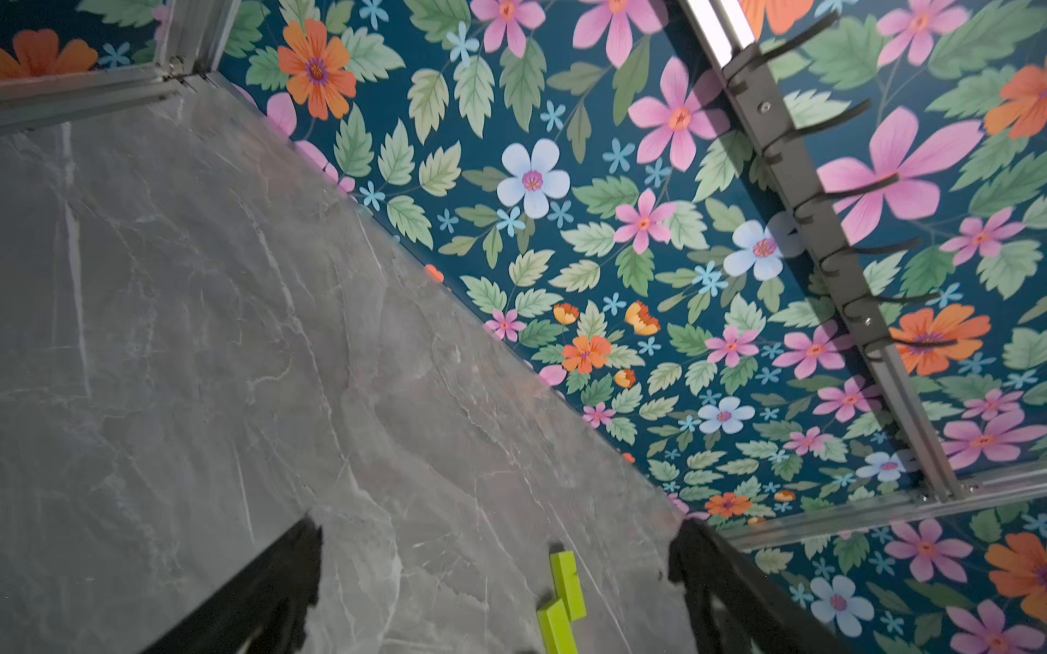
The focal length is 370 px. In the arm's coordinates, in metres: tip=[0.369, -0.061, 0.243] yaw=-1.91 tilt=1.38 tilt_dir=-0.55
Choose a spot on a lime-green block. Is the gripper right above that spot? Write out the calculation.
Lime-green block: pixel (565, 568)
Spot straight below the gripper: (206, 651)
Error right in the image ~ 0.309 m
Error up in the image ~ 0.095 m
Image right, in the arm's axes = (cos(yaw), sin(yaw)) = (cos(-1.91), sin(-1.91)) = (-0.333, -0.943)
Image up, in the arm's axes = (-sin(yaw), cos(yaw)) = (0.943, -0.333)
Move = error right * image right + error up * image up = 0.309 * (-0.333, -0.943) + 0.095 * (0.943, -0.333) = (-0.013, -0.323) m
Goal = tip + move = (0.369, -0.061) + (-0.013, -0.323) = (0.356, -0.384) m
Distance to move = sqrt((-0.013)**2 + (-0.323)**2) = 0.323 m
Lined up (within 0.02 m)? 0.323 >= 0.02, so no
